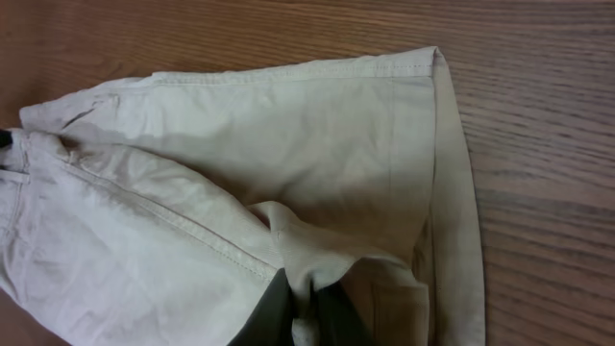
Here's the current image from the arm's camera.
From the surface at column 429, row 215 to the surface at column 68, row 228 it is 371 mm.
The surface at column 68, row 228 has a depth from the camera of 342 mm.
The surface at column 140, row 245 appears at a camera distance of 286 mm.
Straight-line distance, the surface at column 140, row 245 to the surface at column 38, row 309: 178 mm.
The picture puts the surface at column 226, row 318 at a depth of 246 mm.
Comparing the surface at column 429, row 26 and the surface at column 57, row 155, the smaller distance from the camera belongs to the surface at column 429, row 26.
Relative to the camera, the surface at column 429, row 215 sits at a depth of 199 mm.
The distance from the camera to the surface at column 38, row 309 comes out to 344 mm.
